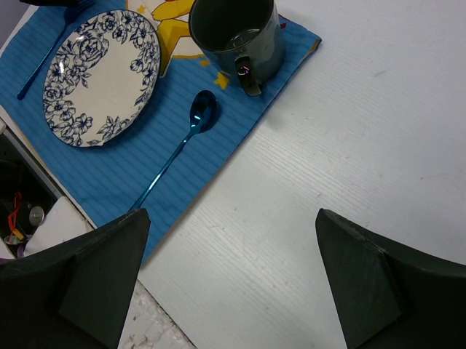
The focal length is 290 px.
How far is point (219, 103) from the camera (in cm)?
35.8
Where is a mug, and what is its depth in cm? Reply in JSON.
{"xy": [237, 33], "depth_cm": 35.7}
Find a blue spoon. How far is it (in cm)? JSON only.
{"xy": [202, 113], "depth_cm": 34.0}
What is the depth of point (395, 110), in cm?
29.2
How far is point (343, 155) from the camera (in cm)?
30.0
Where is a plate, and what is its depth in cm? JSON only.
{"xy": [103, 73], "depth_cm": 42.9}
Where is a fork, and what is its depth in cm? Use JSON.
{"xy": [71, 14], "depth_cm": 48.5}
